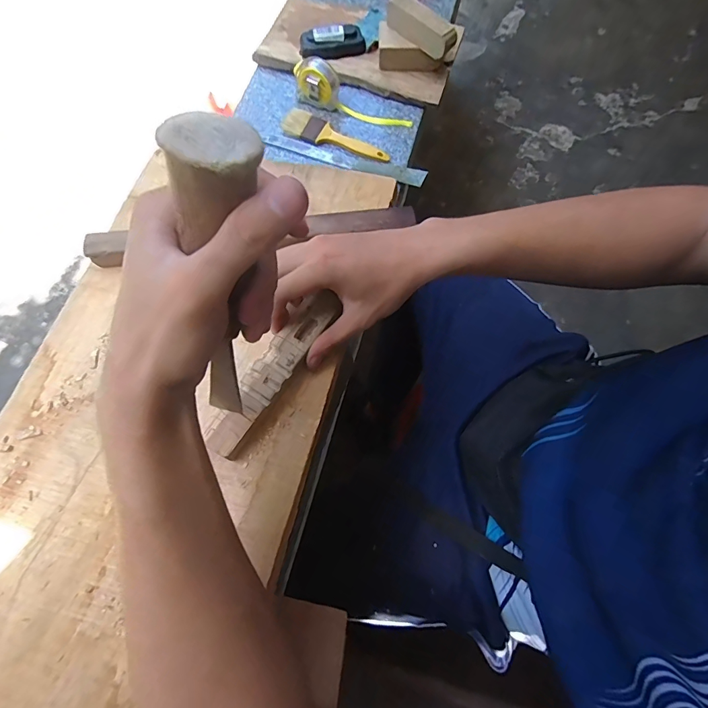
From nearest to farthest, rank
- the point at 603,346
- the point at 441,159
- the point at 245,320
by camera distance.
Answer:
the point at 245,320
the point at 603,346
the point at 441,159

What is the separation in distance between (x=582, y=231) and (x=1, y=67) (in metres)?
2.472

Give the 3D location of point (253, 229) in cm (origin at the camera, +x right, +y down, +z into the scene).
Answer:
(-3.8, -4.7, 14.7)

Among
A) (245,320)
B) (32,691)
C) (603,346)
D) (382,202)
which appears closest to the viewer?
(245,320)

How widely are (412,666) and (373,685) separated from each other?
12.7 cm

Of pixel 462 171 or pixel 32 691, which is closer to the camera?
pixel 32 691

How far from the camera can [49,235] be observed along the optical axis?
1.478 meters

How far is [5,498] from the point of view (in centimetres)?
30.7

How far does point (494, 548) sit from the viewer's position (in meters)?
0.441

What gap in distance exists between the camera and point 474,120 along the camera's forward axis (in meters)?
1.380

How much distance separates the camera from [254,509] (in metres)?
0.307

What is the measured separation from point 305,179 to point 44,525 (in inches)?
15.45

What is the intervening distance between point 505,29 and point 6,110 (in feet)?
6.811

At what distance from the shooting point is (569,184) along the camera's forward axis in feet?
4.254

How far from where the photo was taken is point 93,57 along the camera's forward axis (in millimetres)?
1845

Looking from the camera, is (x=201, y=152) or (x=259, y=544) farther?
(x=259, y=544)

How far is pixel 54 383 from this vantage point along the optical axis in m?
0.339

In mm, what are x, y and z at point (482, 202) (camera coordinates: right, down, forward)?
(434, -514, 1317)

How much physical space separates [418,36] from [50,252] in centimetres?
151.2

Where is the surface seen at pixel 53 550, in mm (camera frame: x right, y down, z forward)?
(-228, 149, 295)

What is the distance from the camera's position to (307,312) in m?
0.347

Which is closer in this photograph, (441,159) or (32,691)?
(32,691)

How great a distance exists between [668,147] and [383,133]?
4.241 feet
